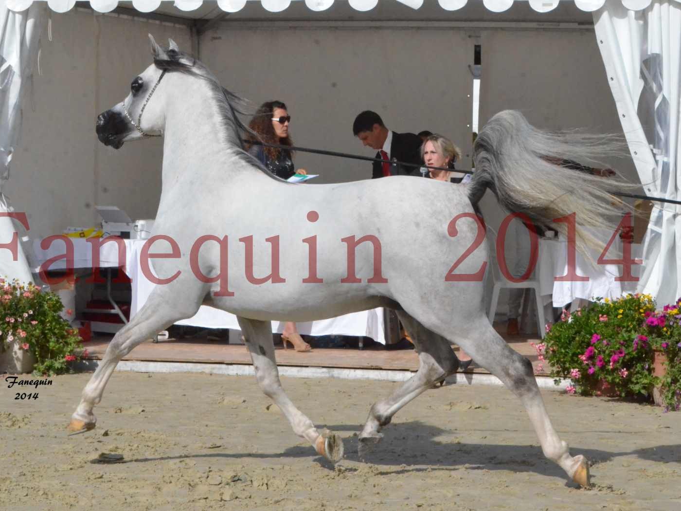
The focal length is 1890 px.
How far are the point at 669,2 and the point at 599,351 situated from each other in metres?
2.57

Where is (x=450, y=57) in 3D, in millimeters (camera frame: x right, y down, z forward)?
(1209, -2180, 20846)

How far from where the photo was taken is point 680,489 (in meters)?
8.28

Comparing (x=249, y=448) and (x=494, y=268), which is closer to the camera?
(x=249, y=448)

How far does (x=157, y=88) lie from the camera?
963cm

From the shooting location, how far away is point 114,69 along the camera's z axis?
63.4 feet

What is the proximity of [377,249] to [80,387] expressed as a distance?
5.71 metres

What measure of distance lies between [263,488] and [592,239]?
1806 mm

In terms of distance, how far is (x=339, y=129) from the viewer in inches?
846

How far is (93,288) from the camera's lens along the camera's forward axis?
1856 centimetres

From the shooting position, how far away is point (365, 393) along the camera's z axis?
13.1 metres

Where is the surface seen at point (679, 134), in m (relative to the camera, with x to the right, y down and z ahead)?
(2.40, -0.86, 13.40)

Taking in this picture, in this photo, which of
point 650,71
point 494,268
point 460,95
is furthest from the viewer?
point 460,95

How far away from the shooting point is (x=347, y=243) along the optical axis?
8.21 meters

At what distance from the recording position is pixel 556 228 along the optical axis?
8.42 metres

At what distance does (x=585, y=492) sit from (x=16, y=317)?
7.13 meters

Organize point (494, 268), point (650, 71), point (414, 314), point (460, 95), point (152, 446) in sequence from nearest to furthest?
1. point (414, 314)
2. point (152, 446)
3. point (650, 71)
4. point (494, 268)
5. point (460, 95)

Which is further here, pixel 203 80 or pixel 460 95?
pixel 460 95

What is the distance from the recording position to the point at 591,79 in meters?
20.4

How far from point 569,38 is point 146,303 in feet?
39.9

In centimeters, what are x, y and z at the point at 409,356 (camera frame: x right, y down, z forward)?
(55, 81, 1511)

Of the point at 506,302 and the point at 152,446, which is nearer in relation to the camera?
the point at 152,446

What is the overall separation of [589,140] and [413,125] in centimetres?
1279
